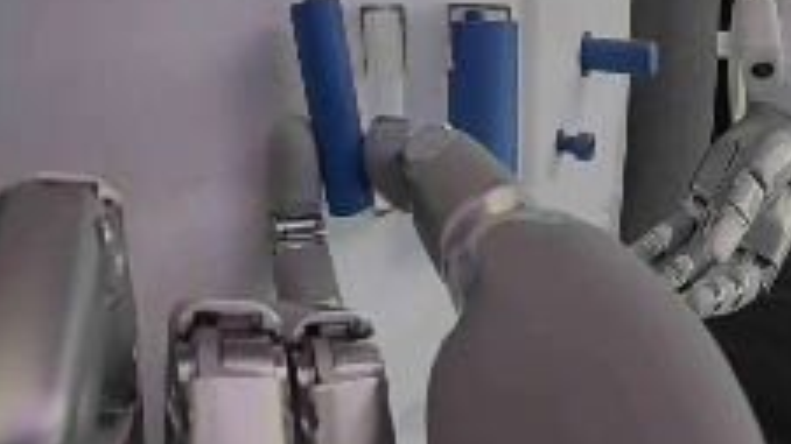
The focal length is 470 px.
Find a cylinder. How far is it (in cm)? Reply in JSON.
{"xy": [481, 71], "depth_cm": 15.6}
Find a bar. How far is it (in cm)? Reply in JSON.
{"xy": [327, 106], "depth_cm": 12.8}
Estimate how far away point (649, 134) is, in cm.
38.8
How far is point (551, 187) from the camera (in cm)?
25.1
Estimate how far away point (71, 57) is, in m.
0.093
